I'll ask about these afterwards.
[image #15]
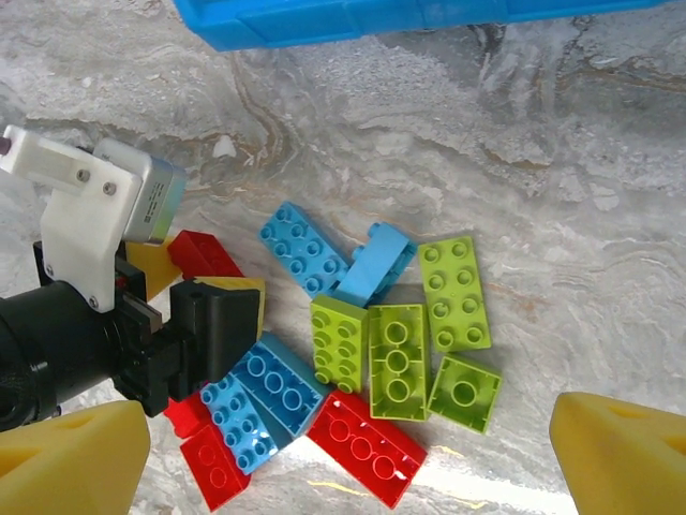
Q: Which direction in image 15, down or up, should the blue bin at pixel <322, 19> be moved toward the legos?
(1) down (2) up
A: (1)
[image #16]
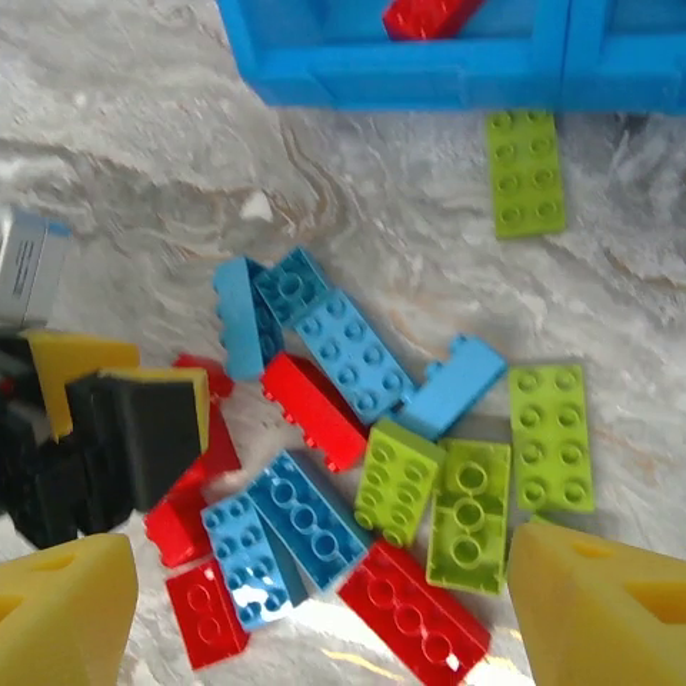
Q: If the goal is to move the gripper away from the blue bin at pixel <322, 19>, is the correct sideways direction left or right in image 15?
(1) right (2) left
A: (1)
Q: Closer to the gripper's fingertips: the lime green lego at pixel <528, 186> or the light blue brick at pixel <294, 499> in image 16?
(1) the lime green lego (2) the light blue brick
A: (2)
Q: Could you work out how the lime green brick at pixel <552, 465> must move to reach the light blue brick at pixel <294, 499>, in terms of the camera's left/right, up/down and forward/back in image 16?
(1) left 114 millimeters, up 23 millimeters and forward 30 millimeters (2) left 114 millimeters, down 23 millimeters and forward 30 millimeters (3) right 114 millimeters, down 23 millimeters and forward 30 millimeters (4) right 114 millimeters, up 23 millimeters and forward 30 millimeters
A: (2)
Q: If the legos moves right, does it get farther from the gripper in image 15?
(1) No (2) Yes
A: (2)
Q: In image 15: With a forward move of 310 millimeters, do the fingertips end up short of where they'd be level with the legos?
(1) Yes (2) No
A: (2)
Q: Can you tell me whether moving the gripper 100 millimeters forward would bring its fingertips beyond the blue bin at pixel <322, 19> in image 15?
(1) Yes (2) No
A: (2)
